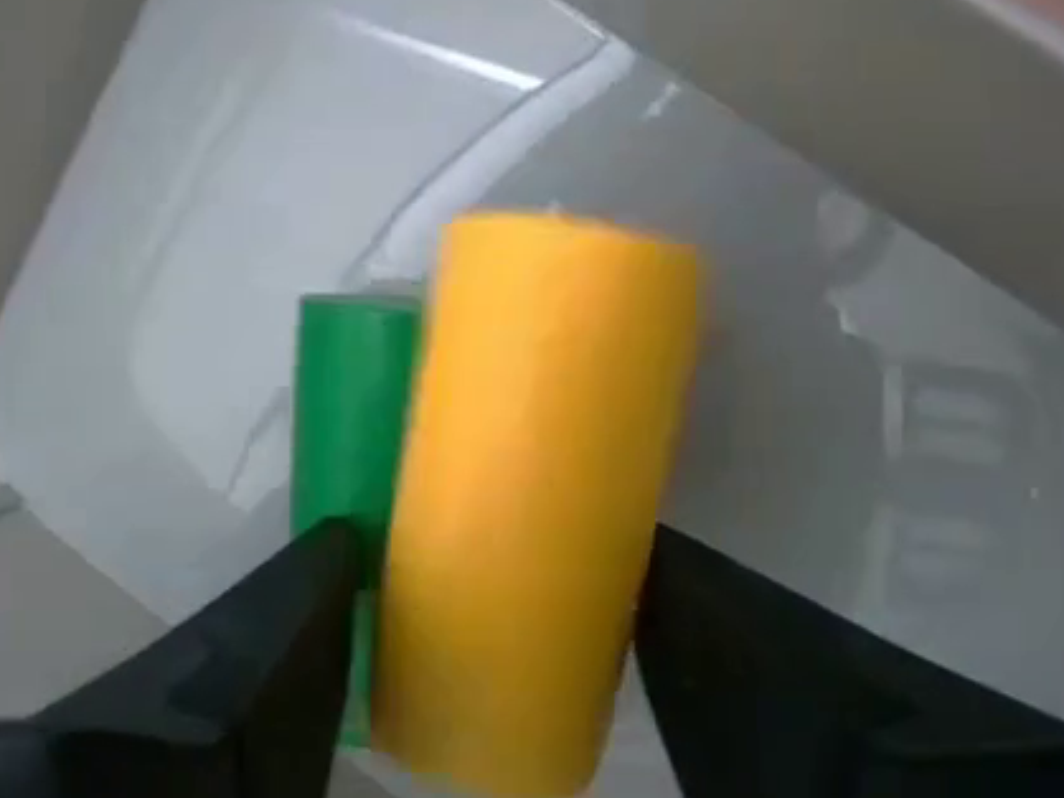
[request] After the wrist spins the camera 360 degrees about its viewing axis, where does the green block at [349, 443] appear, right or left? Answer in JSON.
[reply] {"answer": "left"}
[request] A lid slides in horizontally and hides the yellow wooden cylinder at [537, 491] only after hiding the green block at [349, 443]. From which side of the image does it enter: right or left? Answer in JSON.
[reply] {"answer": "left"}
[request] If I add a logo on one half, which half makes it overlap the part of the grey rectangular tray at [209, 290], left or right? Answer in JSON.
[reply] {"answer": "left"}
